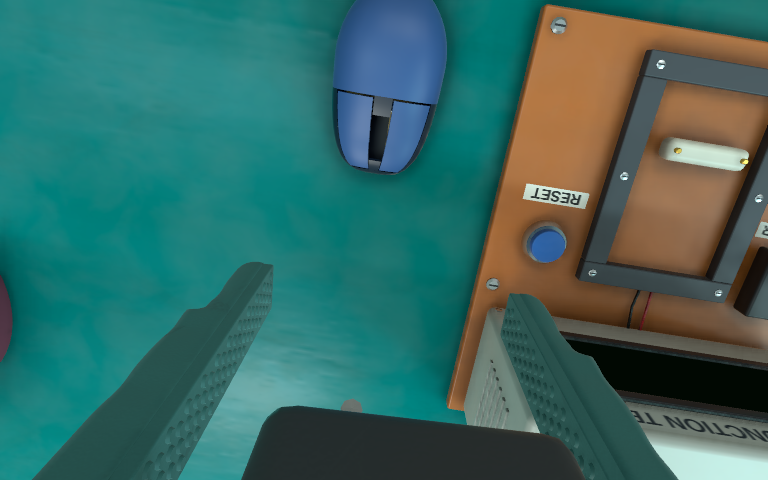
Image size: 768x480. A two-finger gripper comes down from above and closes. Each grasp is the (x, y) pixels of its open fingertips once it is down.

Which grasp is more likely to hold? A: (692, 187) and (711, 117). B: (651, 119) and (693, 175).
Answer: A

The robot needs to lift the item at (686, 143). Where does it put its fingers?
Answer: [[686, 181], [709, 122]]

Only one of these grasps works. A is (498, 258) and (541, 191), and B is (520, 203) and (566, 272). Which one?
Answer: B

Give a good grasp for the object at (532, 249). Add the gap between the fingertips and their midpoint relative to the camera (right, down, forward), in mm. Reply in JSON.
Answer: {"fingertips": [[511, 264], [574, 214]], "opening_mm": 50, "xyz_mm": [101, 0, 306]}

